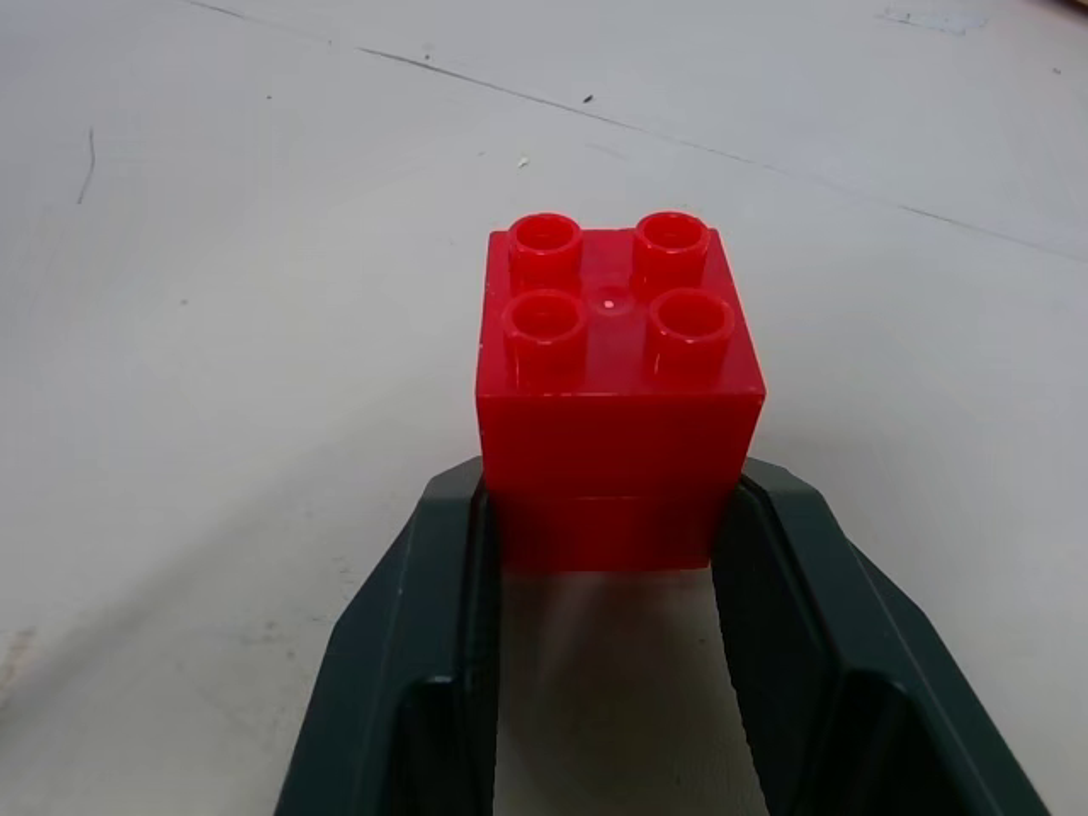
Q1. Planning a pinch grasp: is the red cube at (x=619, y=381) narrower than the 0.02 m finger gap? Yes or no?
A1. No

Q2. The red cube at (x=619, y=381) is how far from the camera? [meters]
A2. 0.073 m, roughly.

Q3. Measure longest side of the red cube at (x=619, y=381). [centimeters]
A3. I'd say 4.7 cm.

